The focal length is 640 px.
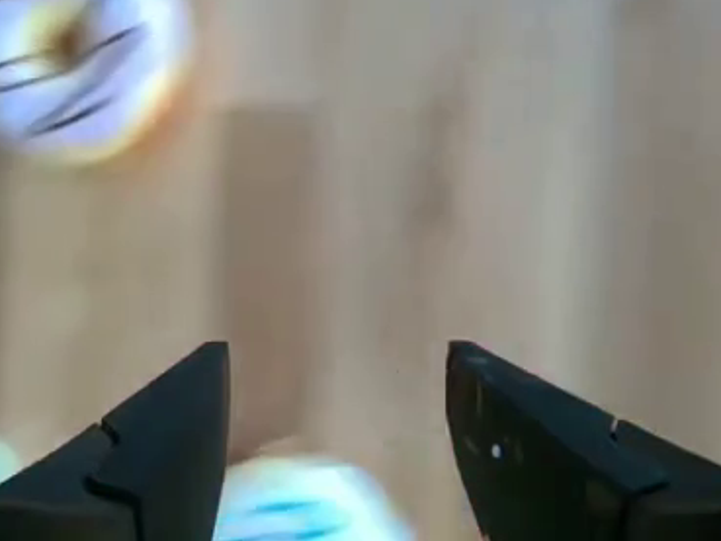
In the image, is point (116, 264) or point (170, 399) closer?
point (170, 399)

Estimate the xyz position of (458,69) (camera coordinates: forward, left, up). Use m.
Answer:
(0.226, -0.033, 0.070)

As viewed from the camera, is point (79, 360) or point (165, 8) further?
point (79, 360)

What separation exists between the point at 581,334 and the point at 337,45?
131 mm

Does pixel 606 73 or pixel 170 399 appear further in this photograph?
pixel 606 73

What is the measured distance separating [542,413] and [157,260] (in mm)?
182

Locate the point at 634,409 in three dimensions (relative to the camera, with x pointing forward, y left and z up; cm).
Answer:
(22.3, -8.9, -4.6)

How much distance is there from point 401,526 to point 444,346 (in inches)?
2.56

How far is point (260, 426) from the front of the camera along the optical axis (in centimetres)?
23.0

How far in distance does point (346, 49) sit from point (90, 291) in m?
0.132

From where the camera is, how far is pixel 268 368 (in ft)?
0.753

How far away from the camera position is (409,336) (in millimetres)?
227

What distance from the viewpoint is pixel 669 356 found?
22.2 centimetres

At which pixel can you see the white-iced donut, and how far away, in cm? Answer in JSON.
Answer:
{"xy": [288, 528], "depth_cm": 20.1}

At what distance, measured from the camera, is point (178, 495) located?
7.1 cm

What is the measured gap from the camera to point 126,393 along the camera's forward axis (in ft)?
0.763

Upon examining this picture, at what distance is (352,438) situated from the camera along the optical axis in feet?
0.748

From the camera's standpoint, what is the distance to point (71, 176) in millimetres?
234
